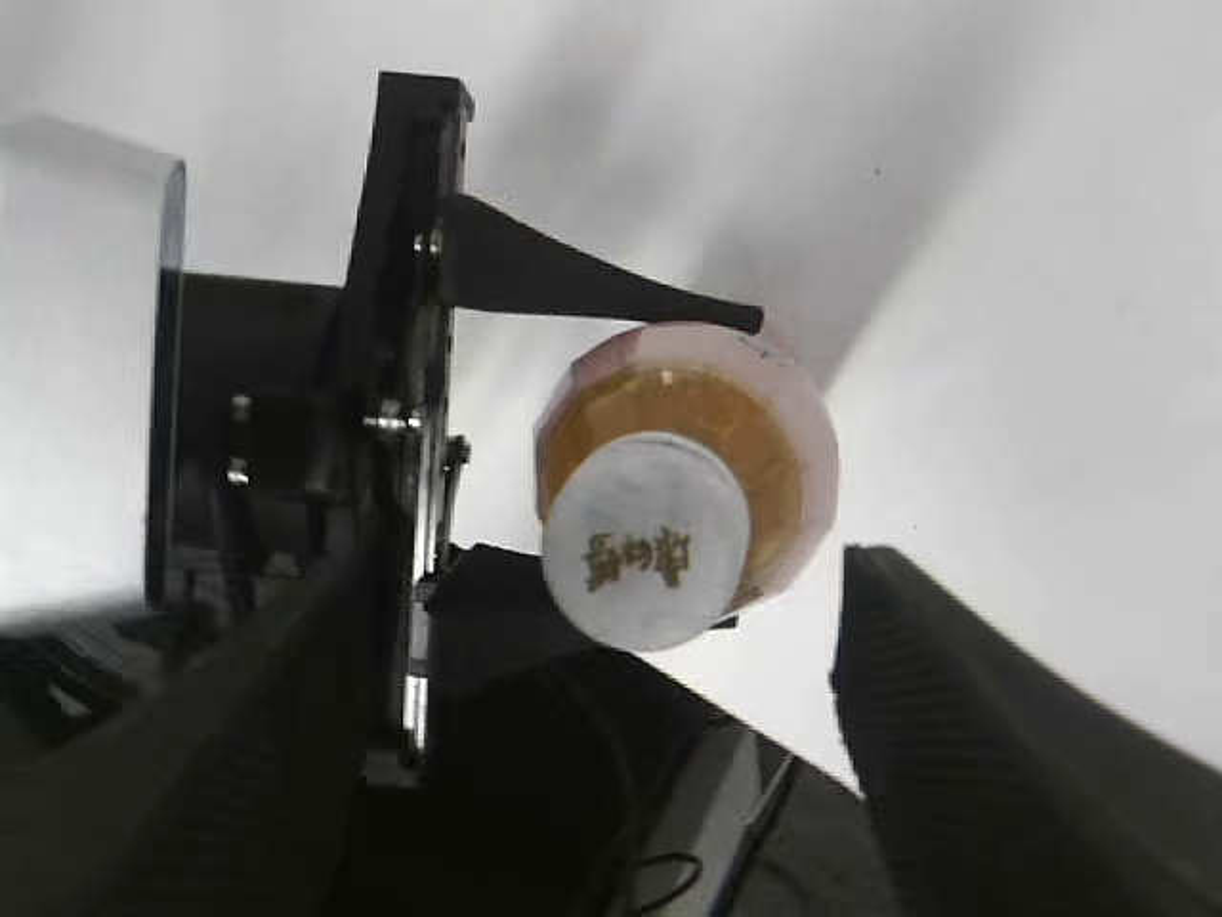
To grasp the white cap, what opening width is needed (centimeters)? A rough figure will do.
About 3 centimetres

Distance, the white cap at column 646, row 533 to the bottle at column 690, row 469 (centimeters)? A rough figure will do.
About 1 centimetre

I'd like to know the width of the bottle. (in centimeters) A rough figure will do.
About 6 centimetres

